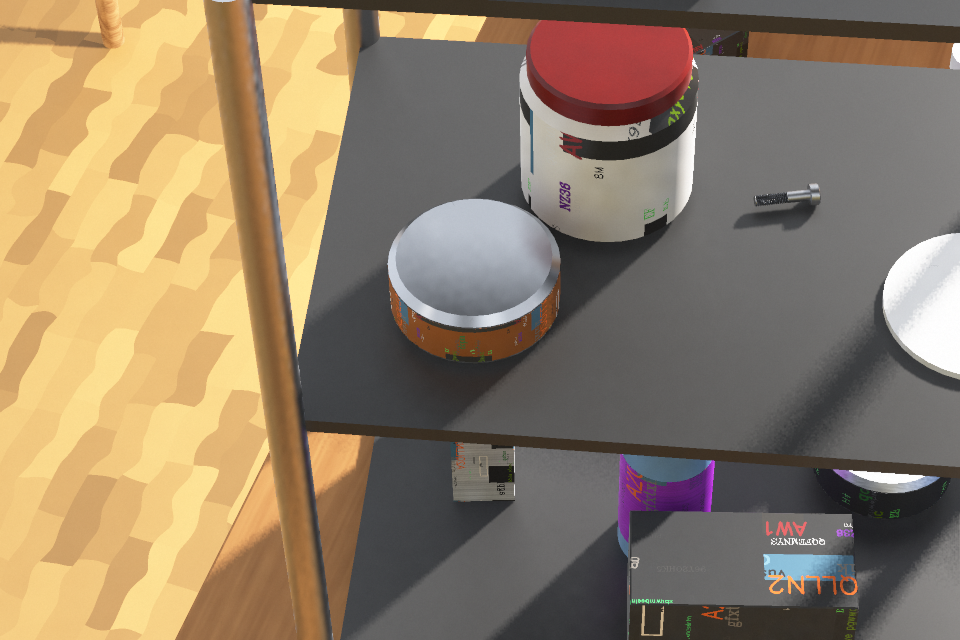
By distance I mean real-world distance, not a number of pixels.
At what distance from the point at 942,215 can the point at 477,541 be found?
37.2cm

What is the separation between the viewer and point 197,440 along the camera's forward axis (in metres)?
2.727

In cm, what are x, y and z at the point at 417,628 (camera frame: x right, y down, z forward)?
(-3.7, 18.1, 143.6)

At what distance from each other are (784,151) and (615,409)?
196 mm

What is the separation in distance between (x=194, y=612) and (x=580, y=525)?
0.777 feet

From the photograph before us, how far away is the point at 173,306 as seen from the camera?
285.5cm

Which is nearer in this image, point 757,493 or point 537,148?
point 537,148

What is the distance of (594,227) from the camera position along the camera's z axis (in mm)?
1238

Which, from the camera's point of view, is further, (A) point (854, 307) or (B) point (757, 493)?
(B) point (757, 493)

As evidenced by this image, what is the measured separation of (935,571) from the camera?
1.453 meters

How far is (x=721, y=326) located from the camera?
121.6 cm

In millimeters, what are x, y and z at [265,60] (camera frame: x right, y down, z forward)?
(-273, -330, 3118)

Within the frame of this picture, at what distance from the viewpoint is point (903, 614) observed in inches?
56.47

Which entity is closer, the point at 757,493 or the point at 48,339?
the point at 757,493

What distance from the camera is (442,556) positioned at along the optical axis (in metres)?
1.469

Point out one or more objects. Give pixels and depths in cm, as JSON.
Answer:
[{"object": "jar", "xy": [607, 127], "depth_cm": 119.0}, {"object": "box", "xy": [741, 576], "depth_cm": 136.1}]

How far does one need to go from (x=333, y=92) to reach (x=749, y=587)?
1.807 meters

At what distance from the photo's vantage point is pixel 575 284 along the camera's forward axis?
1.236 meters
